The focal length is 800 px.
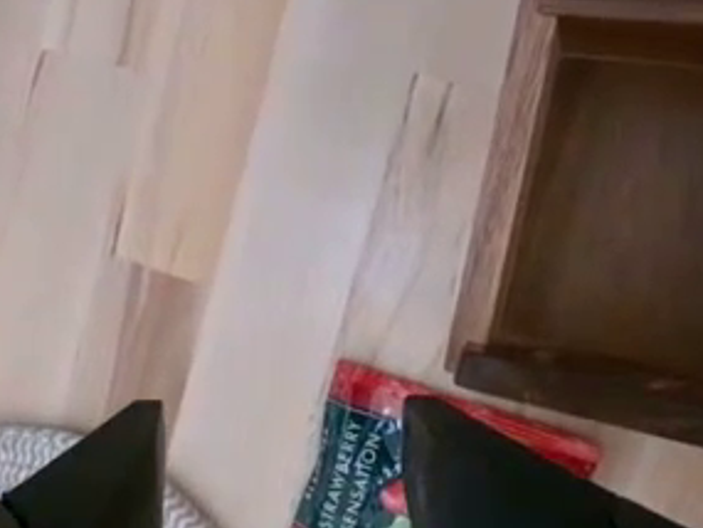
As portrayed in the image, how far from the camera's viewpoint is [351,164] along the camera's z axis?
243mm

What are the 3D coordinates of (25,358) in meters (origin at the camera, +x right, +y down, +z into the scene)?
(-0.118, 0.034, 0.274)

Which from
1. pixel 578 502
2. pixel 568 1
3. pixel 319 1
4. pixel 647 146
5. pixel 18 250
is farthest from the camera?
pixel 18 250

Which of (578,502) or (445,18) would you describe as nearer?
(578,502)

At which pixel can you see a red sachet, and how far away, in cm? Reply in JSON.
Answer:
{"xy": [371, 511], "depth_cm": 23.8}

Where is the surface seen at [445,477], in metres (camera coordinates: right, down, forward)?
(0.010, 0.024, 0.091)

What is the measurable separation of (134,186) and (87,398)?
0.076 metres

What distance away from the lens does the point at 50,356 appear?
0.271 m

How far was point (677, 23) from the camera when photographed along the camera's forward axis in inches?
6.97

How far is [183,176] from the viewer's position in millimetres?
257

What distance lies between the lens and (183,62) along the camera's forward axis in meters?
0.256

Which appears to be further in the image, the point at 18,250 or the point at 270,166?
the point at 18,250

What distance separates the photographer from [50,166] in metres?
0.270

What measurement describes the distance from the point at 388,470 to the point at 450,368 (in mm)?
60

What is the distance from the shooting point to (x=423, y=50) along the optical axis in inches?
9.34

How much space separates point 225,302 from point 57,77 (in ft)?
0.329

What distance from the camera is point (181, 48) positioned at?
257 mm

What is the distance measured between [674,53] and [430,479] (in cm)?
14.6
